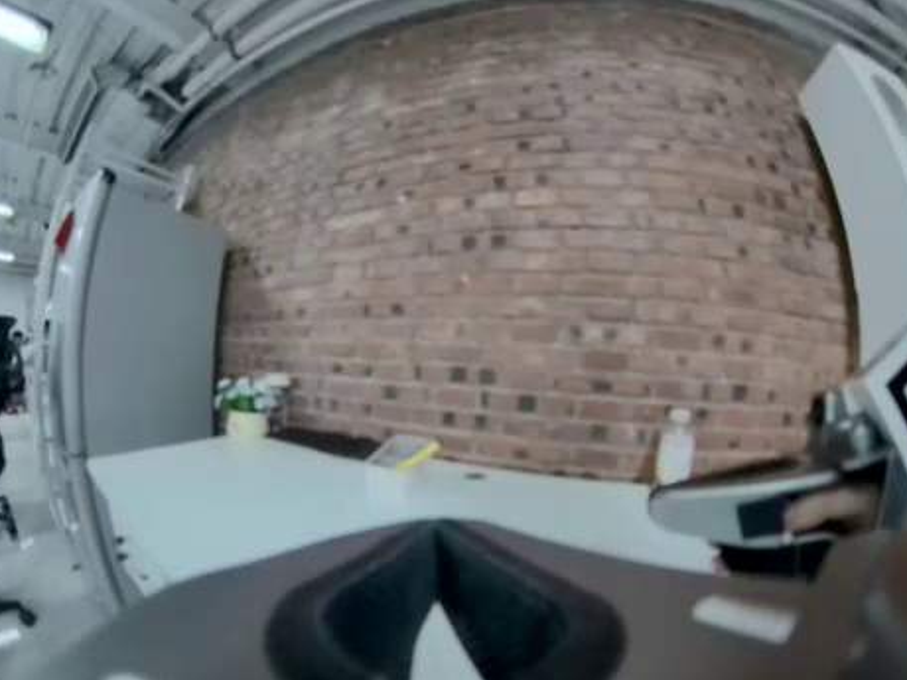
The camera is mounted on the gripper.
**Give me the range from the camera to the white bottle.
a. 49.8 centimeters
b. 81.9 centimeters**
a. 49.8 centimeters

